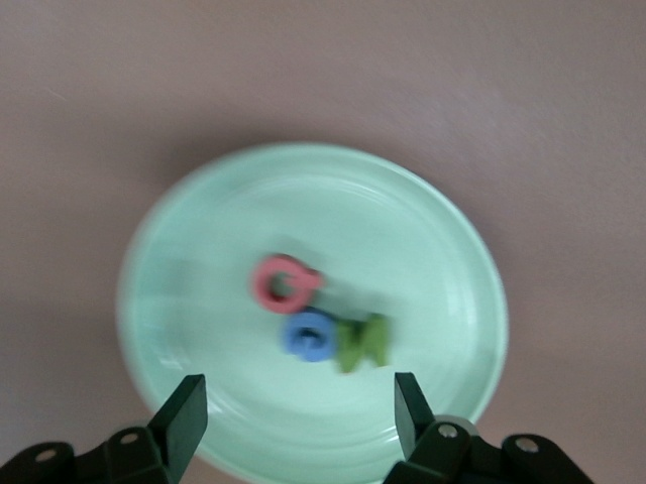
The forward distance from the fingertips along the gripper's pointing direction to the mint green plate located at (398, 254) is 1.9 inches.
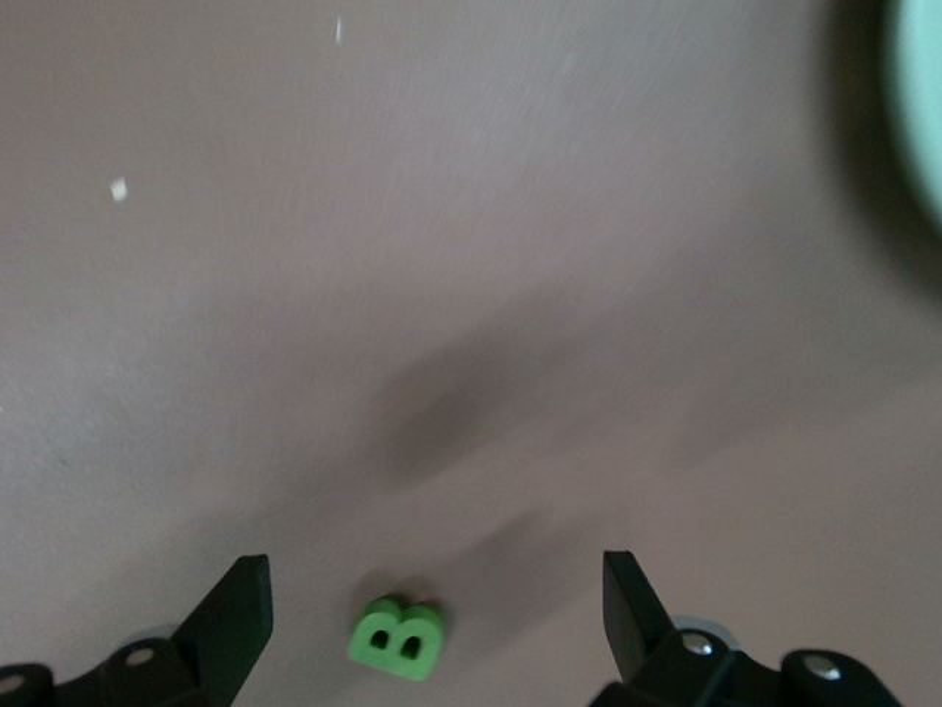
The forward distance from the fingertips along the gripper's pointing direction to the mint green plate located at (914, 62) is 0.4 inches.
